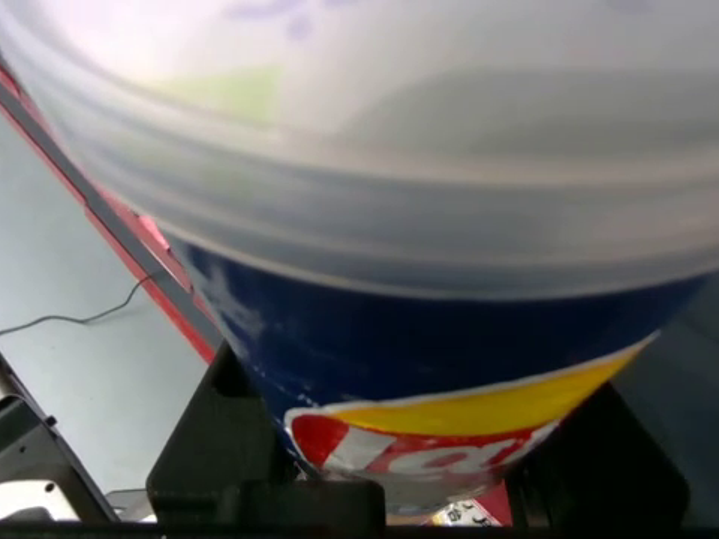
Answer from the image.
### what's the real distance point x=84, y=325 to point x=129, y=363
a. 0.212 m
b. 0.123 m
a.

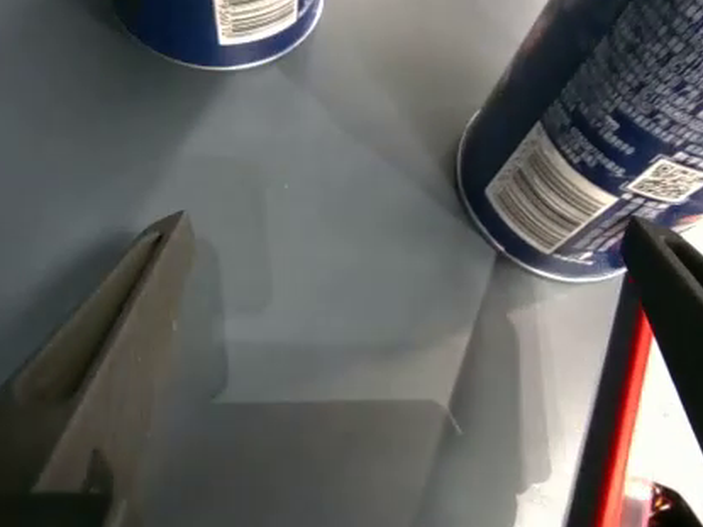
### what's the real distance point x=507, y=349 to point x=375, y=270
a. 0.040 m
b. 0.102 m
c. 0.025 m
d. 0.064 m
a.

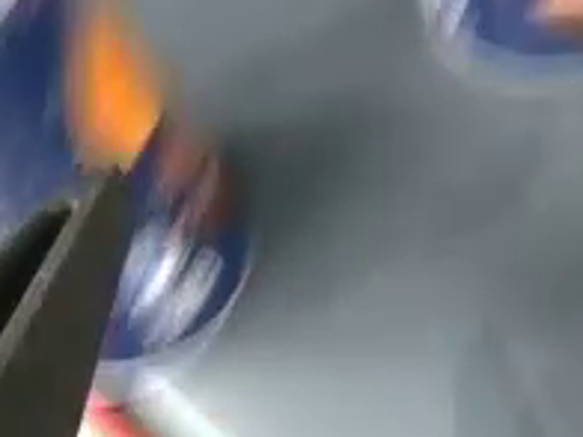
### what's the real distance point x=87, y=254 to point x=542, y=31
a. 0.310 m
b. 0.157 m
b.

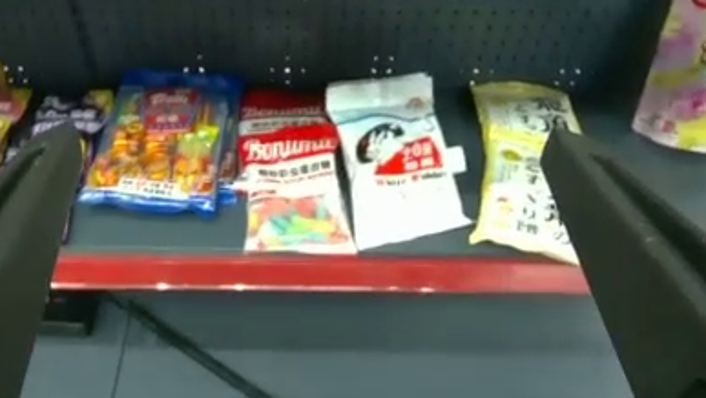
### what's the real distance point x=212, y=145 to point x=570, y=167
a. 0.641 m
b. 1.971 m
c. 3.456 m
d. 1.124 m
a.

